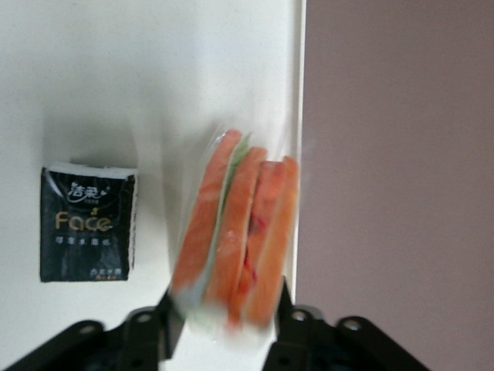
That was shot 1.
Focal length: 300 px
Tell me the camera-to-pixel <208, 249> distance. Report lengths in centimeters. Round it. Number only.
12
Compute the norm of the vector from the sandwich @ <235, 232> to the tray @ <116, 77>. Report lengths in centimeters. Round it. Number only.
15
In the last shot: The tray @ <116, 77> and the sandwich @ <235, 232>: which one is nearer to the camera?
sandwich
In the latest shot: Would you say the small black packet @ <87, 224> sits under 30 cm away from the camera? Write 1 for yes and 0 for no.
1
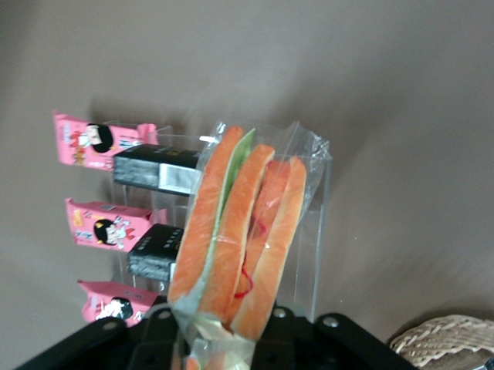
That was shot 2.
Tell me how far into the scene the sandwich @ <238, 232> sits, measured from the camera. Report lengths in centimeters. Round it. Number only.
13
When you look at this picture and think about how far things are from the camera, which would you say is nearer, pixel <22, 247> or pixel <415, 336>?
pixel <415, 336>
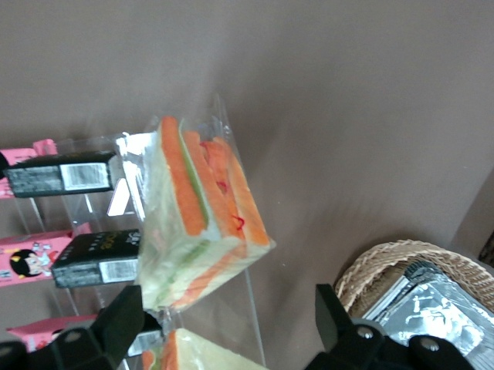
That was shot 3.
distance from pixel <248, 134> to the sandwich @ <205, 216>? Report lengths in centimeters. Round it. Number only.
25
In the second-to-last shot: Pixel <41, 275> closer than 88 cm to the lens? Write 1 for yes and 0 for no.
1
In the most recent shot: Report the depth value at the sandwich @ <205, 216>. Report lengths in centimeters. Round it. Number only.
14
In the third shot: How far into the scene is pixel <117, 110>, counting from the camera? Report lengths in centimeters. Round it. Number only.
35
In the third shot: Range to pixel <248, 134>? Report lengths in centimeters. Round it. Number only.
38
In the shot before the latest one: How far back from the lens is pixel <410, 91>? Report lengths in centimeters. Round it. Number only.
31
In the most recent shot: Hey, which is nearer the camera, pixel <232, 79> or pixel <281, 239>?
pixel <232, 79>
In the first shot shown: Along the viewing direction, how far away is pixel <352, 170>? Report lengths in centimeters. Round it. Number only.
25
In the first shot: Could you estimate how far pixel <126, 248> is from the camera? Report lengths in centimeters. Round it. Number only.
19
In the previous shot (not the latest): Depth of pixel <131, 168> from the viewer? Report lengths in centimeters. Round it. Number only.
23
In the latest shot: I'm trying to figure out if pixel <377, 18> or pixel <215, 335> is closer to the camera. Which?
pixel <377, 18>
